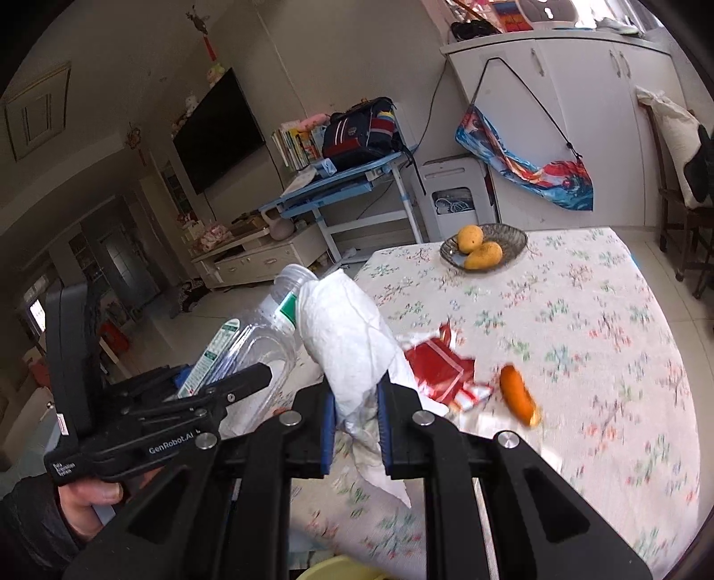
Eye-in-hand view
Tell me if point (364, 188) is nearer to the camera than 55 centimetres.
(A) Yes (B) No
(B) No
